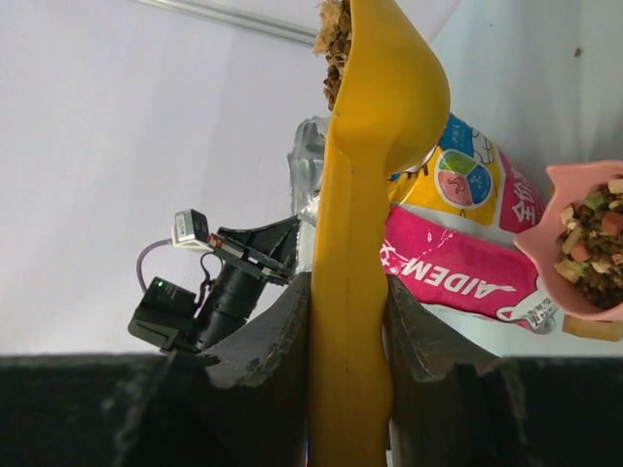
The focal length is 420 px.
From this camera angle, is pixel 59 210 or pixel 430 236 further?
pixel 59 210

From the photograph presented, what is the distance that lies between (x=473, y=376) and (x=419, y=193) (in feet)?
1.256

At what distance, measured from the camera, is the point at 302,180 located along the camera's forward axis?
0.521 m

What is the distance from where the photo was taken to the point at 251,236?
0.520 m

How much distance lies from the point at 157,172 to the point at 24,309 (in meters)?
0.352

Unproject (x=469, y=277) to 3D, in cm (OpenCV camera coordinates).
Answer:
(15.3, 4.3, 39.2)

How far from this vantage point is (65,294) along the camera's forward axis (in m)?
0.842

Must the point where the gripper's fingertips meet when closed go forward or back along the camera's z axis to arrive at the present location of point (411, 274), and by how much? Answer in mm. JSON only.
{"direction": "forward", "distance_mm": 262}

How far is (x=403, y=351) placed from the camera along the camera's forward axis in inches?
3.34

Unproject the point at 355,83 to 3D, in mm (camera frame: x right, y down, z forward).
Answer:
(16, -54, 148)

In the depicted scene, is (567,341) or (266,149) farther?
(266,149)

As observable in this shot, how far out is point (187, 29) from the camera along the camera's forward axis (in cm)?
95.8

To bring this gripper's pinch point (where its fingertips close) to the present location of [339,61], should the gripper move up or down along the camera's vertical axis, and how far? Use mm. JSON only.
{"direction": "up", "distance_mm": 88}

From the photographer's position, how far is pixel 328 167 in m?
0.142

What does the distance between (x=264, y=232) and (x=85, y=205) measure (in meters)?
0.523

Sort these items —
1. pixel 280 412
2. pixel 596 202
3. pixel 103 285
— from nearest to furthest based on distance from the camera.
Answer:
1. pixel 280 412
2. pixel 596 202
3. pixel 103 285

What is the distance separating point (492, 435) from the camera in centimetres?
4.3

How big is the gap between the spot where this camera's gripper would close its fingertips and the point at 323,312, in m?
0.035

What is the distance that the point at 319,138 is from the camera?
38.7 centimetres

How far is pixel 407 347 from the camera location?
84 mm

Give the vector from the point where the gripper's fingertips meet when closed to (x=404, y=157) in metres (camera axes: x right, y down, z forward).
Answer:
(0.021, -0.046, 0.006)

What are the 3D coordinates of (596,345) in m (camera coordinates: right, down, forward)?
(0.254, 0.101, 0.349)

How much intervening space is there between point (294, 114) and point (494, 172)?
651mm

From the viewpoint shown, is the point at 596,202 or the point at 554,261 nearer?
the point at 596,202

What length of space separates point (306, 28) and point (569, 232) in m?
0.824

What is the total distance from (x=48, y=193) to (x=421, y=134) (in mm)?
894

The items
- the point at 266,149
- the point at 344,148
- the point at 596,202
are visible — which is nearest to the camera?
the point at 344,148
